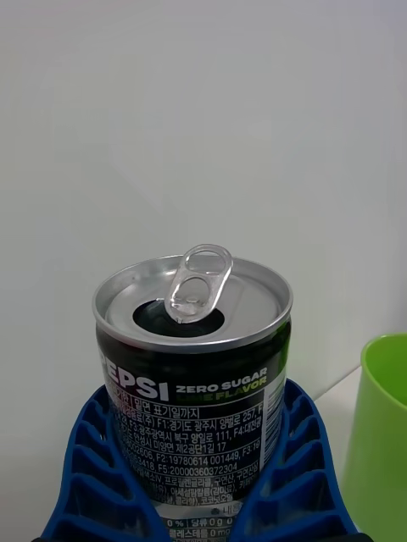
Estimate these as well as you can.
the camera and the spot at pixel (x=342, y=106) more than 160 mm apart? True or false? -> true
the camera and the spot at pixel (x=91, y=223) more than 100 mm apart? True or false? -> true
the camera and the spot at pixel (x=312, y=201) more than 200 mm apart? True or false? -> true
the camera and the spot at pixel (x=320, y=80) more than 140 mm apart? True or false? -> true
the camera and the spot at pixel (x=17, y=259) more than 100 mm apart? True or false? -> true
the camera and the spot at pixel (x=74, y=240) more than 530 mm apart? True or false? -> false
